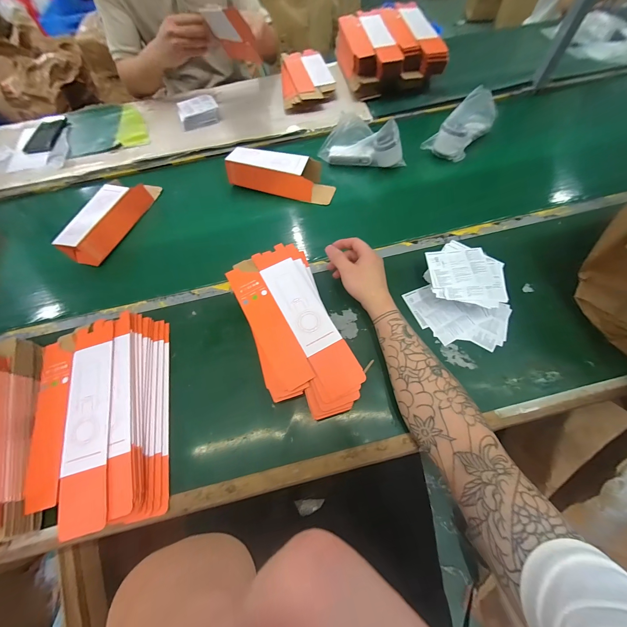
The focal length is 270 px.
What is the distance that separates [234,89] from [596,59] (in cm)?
107.6

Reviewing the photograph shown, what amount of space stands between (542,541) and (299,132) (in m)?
0.855

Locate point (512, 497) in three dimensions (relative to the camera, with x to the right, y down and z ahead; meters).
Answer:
(0.187, 0.173, 0.257)

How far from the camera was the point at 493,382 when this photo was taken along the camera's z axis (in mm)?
417

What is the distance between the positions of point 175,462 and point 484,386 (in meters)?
0.469

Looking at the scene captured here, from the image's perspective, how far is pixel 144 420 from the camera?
39.9cm

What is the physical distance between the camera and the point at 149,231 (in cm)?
62.3

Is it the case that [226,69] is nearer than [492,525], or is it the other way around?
[492,525]

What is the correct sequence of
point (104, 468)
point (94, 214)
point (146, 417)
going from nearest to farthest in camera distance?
point (104, 468)
point (146, 417)
point (94, 214)

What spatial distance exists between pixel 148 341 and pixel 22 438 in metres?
0.201

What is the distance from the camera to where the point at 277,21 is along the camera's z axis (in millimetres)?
1960

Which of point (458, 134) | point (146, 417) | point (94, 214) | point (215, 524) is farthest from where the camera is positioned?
point (458, 134)

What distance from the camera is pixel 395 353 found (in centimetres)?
38.9

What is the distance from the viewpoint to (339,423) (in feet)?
1.329

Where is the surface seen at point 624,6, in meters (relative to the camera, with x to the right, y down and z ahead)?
(1.152, -1.137, 1.015)

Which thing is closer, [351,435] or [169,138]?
[351,435]

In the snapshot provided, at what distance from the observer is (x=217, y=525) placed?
1.539 ft

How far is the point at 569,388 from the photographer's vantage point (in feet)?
1.361

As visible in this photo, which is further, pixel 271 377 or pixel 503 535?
pixel 271 377

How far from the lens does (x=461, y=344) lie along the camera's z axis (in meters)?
0.444

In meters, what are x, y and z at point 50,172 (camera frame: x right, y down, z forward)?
(-0.660, -0.354, 0.690)

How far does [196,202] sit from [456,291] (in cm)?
59.6

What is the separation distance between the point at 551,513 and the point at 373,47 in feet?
3.167
